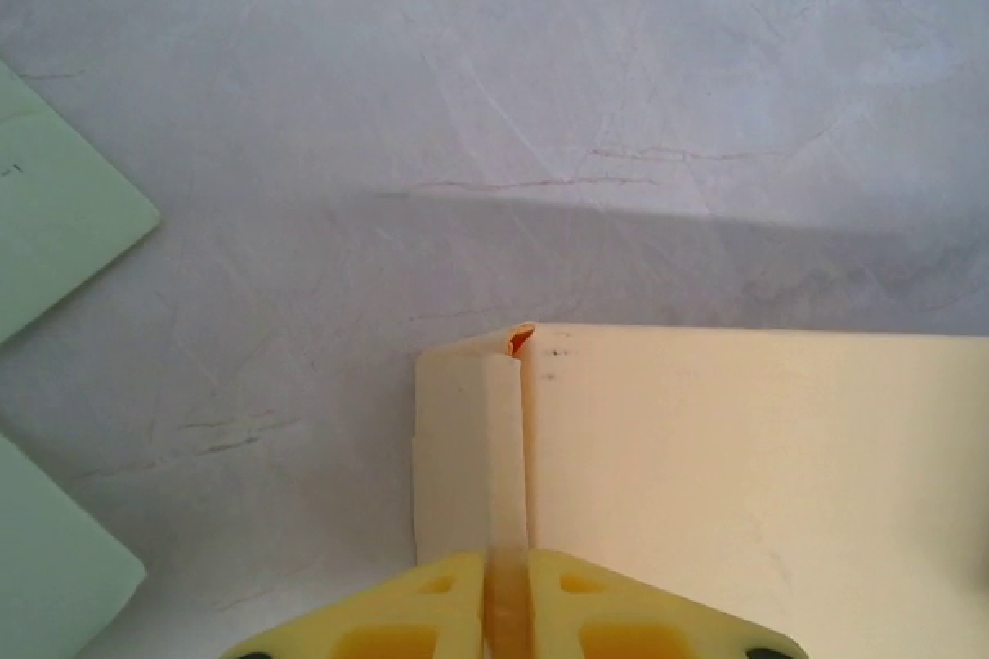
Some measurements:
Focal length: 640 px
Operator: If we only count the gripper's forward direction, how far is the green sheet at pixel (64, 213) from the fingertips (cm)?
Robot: 3.2cm
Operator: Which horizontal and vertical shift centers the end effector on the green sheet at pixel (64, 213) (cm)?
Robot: 7.0cm to the left / 4.6cm up
